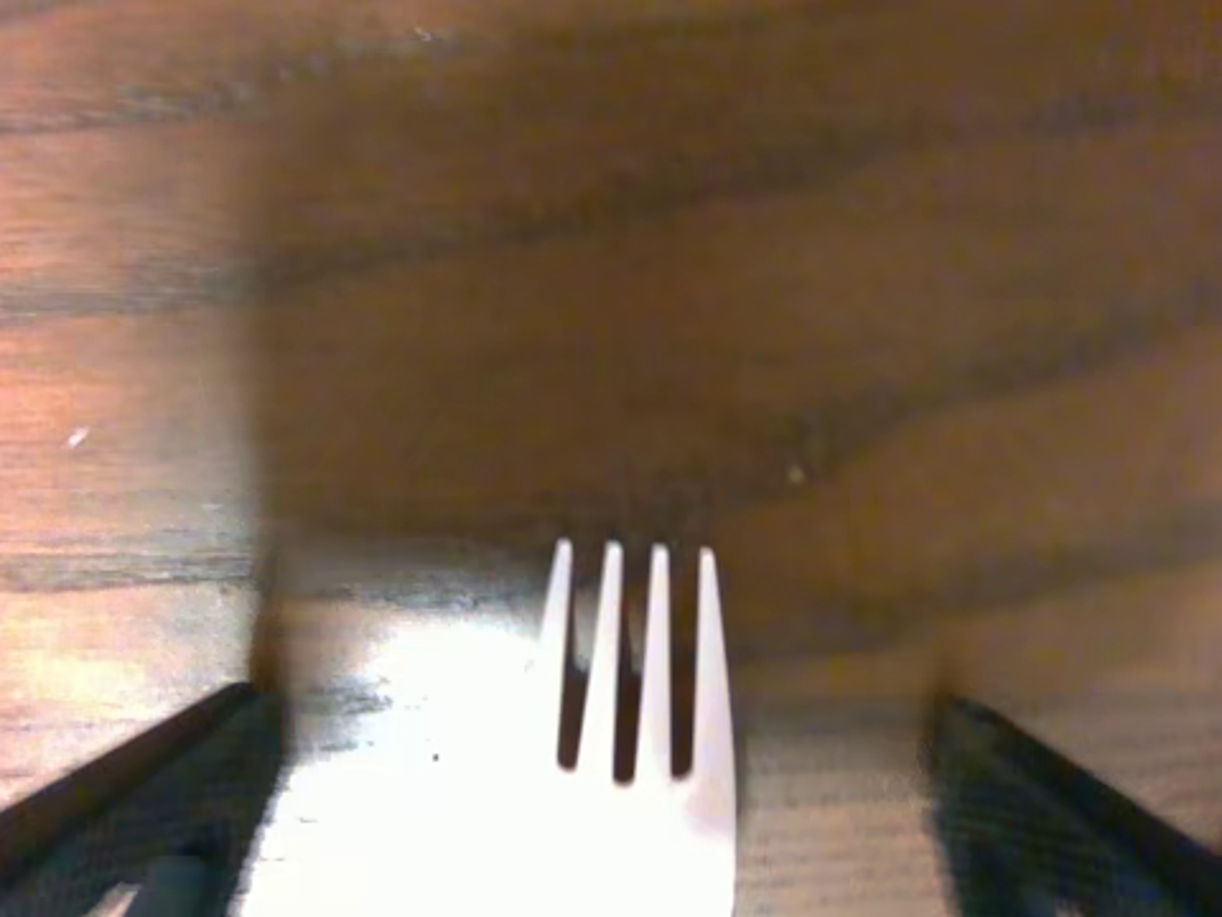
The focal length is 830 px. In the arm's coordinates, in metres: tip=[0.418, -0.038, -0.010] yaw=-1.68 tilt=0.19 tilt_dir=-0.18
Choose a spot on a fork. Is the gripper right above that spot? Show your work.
Fork: at (632, 854)
Spot straight below the gripper: (596, 736)
Error right in the picture ≈ 0.005 m
Error up in the picture ≈ -0.017 m
Picture right, in the arm's axes = (cos(yaw), sin(yaw)) = (cos(-1.68), sin(-1.68)) = (-0.109, -0.994)
Picture up, in the arm's axes = (-sin(yaw), cos(yaw)) = (0.994, -0.109)
Move = error right · picture right + error up · picture up = 0.005 · (-0.109, -0.994) + (-0.017) · (0.994, -0.109) = (-0.017, -0.003) m
Target = tip + move = (0.418, -0.038) + (-0.017, -0.003) = (0.401, -0.041) m
Length of the move = √((-0.017)² + (-0.003)²) = 0.017 m
Lined up (within 0.02 m)? 0.017 < 0.02, so yes
